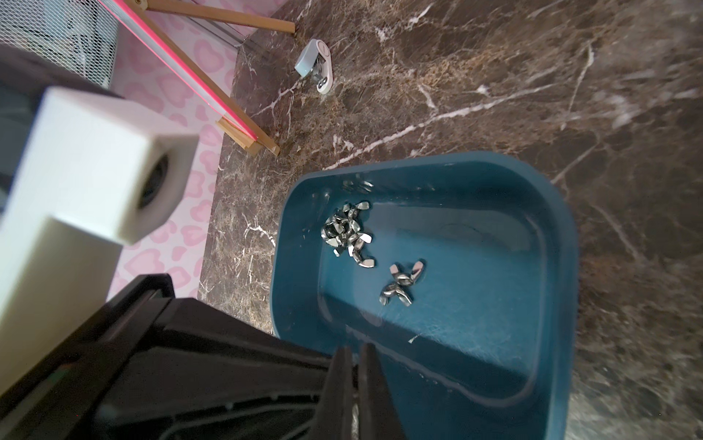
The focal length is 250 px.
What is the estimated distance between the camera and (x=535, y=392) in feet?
0.504

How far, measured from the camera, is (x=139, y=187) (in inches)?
2.33

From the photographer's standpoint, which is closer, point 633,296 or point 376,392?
point 376,392

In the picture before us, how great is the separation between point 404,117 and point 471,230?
0.425 ft

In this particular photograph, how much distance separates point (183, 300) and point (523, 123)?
23.0 centimetres

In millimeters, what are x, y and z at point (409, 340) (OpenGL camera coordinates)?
(54, -100, -219)

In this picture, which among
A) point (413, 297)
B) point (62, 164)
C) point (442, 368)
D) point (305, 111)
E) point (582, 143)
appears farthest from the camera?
point (305, 111)

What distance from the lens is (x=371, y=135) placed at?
285mm

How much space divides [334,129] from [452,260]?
0.221 meters

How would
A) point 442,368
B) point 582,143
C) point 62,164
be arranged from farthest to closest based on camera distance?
point 442,368, point 582,143, point 62,164

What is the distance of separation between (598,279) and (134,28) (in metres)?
0.469

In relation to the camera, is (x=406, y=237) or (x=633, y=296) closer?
(x=633, y=296)

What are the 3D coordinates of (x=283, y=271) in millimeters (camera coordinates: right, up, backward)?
(-72, -53, -276)

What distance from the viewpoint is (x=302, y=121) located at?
390 mm

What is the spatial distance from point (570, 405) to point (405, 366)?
0.109 meters

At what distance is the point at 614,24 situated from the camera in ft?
0.506

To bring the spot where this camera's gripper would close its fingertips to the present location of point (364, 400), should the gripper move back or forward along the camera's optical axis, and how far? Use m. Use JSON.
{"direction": "back", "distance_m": 0.027}

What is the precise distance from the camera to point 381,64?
288 mm

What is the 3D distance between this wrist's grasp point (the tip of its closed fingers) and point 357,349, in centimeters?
17.3

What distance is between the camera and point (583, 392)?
144mm

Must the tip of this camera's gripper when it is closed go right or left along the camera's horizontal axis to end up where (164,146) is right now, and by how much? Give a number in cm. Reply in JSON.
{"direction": "left", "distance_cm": 4.7}

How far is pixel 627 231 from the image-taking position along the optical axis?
0.140 meters

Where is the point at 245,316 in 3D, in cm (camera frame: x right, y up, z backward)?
(-18.6, -16.1, -44.4)

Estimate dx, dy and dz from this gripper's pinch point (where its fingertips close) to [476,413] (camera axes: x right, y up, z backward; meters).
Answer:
(0.089, -0.074, -0.076)

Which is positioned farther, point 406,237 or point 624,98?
point 406,237

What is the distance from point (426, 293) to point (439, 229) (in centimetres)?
5.3

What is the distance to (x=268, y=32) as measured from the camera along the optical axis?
1.722 feet
